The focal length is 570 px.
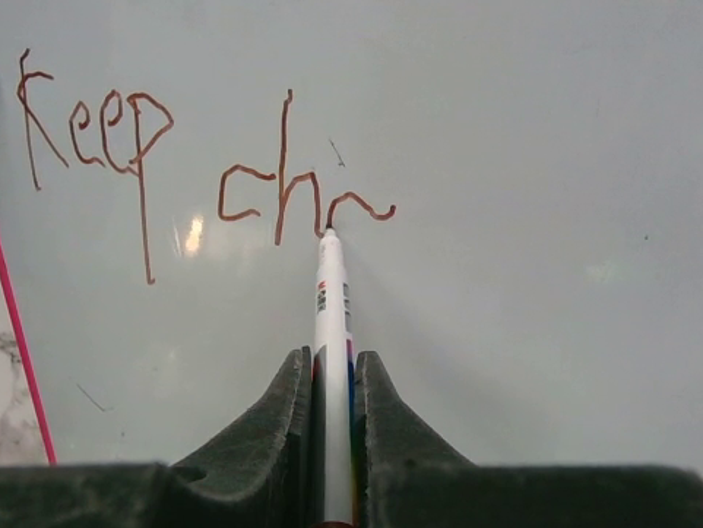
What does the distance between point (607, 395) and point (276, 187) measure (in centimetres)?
14.3

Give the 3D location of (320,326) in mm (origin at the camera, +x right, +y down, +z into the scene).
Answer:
(-8, 17, 155)

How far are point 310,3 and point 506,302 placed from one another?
120 millimetres

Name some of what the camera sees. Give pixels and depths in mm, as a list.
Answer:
- white marker [332, 329]: 152 mm

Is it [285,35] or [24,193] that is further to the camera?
[24,193]

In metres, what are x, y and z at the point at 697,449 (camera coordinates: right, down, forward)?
(0.124, 0.067, 0.198)

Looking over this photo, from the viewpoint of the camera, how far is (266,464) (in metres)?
0.078

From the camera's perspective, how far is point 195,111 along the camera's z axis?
0.218 metres

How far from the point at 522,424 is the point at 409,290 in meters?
0.070

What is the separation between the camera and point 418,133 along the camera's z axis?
0.192 metres

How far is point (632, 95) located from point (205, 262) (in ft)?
0.553

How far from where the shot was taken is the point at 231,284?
0.241 metres

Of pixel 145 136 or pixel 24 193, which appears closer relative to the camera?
pixel 145 136

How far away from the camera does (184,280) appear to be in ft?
0.816

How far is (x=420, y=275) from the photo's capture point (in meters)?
0.211

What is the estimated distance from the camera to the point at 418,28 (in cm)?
18.1

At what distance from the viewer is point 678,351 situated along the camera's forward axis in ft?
0.616
